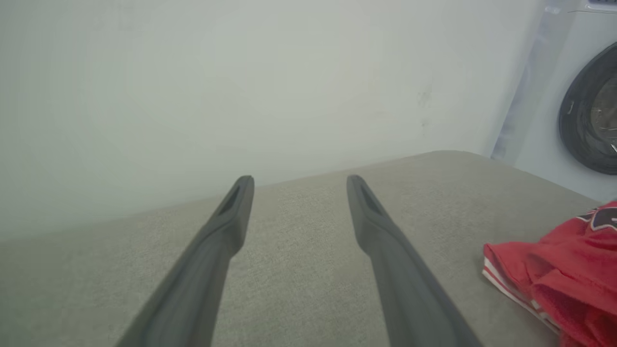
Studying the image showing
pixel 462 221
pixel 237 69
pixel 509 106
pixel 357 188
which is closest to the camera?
pixel 357 188

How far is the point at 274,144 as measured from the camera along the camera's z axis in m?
0.55

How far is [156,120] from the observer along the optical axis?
0.43m

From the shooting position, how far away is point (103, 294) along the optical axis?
212 mm

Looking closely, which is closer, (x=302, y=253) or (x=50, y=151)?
(x=302, y=253)

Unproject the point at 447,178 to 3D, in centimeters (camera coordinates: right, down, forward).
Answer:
(25.8, 2.6, 43.1)

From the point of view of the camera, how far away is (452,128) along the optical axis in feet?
2.68

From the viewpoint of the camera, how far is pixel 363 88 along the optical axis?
1.974ft

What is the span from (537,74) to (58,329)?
123.4 cm

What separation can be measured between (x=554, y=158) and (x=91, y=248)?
1250mm

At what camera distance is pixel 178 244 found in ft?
0.90

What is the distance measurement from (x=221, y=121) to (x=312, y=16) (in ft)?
0.94

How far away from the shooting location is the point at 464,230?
0.975 feet

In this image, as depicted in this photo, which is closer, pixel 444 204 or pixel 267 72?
pixel 444 204

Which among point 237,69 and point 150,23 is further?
point 237,69

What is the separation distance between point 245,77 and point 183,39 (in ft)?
0.40

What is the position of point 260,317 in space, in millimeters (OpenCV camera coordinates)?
(-40, 130, 196)

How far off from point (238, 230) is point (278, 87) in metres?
0.47

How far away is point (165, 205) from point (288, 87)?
0.37m

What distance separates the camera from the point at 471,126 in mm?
858

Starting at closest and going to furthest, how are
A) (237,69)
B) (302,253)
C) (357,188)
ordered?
(357,188) → (302,253) → (237,69)

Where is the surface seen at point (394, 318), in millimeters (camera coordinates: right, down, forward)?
(23, 40, 60)

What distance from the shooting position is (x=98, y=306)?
0.658 feet
